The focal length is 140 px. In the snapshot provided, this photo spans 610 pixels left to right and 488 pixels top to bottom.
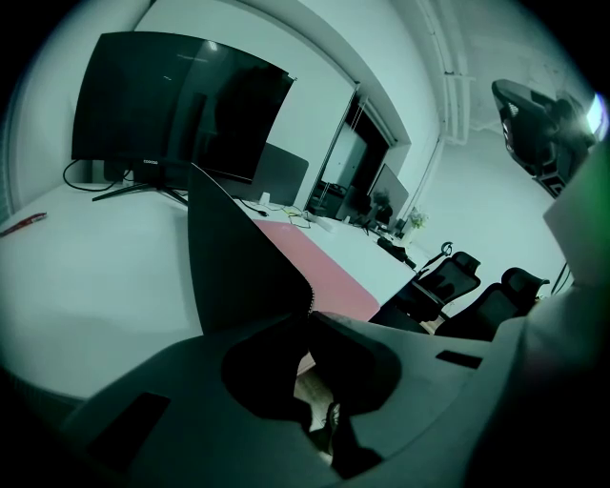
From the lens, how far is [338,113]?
0.780m

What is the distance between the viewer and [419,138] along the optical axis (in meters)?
1.221

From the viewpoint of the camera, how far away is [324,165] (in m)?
0.978

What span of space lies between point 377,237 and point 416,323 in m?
0.726

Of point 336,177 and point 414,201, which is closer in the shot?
point 336,177

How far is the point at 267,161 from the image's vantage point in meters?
0.542

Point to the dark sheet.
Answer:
[238,257]

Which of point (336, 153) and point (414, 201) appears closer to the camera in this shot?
point (336, 153)

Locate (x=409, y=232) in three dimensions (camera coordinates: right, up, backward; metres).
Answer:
(0.917, 0.101, -1.093)

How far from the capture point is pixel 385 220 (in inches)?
46.87

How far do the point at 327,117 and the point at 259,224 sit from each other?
88.7 centimetres

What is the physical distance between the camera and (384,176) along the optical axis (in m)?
0.836

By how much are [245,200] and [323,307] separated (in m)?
0.551

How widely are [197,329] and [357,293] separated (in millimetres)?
313

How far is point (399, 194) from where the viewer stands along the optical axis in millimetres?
1065

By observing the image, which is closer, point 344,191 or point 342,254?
point 342,254

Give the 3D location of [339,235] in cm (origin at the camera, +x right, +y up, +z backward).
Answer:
(17.4, 3.8, -69.1)

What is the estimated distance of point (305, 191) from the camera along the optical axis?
3.321ft
